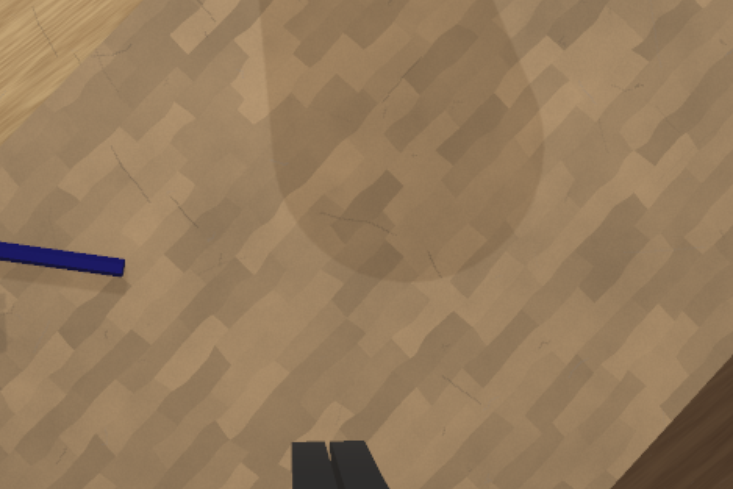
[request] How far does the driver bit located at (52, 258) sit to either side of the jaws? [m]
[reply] Left by 0.085 meters.
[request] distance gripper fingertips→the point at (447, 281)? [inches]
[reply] Around 8.6 inches.
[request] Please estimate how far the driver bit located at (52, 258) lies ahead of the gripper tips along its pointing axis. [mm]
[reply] Around 193 millimeters.
